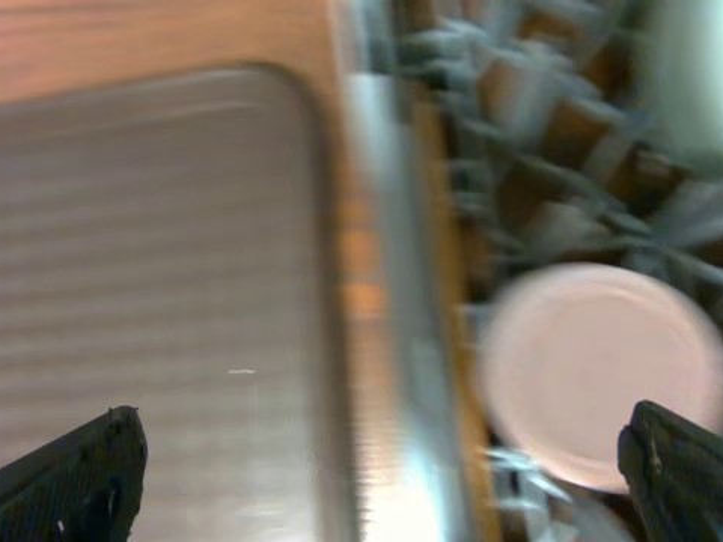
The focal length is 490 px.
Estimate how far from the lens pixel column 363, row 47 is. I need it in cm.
15.0 cm.
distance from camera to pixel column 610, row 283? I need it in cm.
12.3 cm.
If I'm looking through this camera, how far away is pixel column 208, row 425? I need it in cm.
24.5 cm.
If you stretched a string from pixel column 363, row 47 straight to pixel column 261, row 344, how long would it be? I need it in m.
0.151 m.
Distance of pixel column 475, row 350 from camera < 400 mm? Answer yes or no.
Yes.
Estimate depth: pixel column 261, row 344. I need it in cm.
24.6 cm.
